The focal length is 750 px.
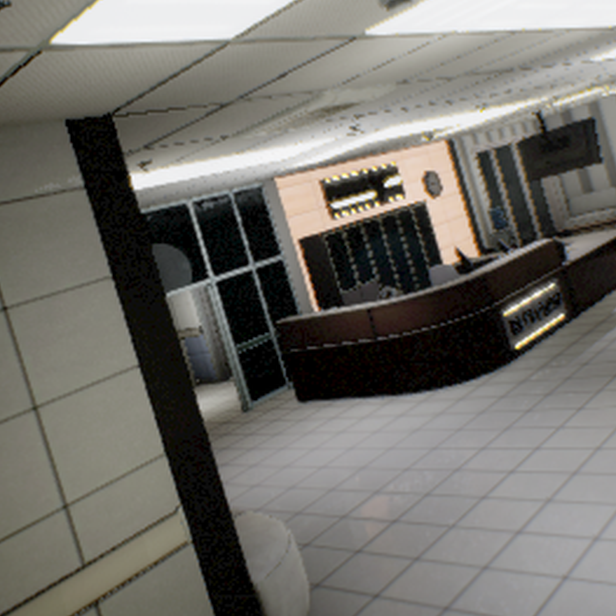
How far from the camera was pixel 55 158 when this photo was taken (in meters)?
3.64

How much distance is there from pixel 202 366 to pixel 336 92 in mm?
9544

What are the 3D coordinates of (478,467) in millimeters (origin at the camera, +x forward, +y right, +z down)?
(6817, 1393, 1348)

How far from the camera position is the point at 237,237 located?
11.7 metres

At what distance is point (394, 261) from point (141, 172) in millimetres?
7838

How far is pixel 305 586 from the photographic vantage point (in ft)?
15.5

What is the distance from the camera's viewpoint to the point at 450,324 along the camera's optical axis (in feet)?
31.2

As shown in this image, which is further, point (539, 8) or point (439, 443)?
point (439, 443)

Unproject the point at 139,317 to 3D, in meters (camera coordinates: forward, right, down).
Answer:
(3.88, -0.91, 0.05)

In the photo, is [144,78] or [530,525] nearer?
[144,78]

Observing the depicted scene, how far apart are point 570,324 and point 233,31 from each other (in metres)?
9.20

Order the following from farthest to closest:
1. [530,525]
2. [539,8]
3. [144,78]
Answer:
[530,525]
[539,8]
[144,78]

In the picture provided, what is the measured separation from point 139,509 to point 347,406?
253 inches

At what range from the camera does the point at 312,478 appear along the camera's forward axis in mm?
7562

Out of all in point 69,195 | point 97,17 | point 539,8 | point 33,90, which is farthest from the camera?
point 539,8

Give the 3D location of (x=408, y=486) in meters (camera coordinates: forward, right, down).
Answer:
(6.78, 0.81, 1.52)

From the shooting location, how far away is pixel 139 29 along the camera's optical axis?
2688 millimetres

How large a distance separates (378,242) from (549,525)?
27.7 feet

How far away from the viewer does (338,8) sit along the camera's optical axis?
11.0ft

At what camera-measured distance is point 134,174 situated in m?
6.56

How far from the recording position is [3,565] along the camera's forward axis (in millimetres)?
3159

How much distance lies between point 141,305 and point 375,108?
4.24 m

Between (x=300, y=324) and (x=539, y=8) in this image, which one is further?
(x=300, y=324)
